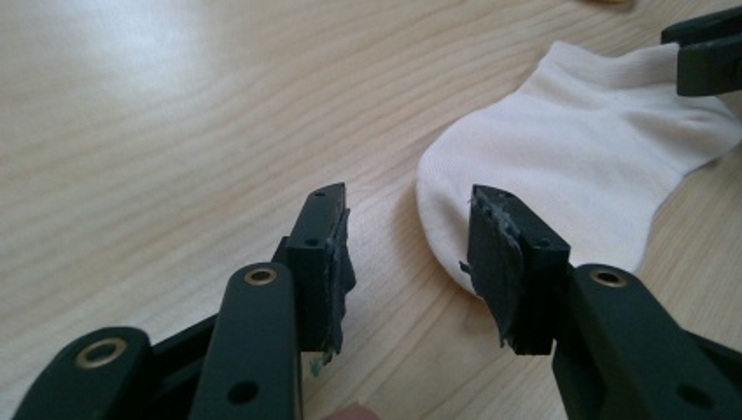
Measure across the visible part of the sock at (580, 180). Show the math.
Physical span ≈ 8.9 cm
Opposite edges: (509, 95), (641, 254)
Apparent span = sqrt((641 - 509)^2 + (254 - 95)^2) = 207 px
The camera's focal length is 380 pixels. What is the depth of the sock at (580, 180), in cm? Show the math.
Distance = focal length * physical span / apparent span = 380 * 8.9 / 207 = 16.3 cm
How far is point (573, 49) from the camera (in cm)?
20.8
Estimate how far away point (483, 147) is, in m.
0.152
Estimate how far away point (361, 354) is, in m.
0.107
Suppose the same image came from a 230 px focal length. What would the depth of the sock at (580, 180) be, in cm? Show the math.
Distance = focal length * physical span / apparent span = 230 * 8.9 / 207 = 9.9 cm
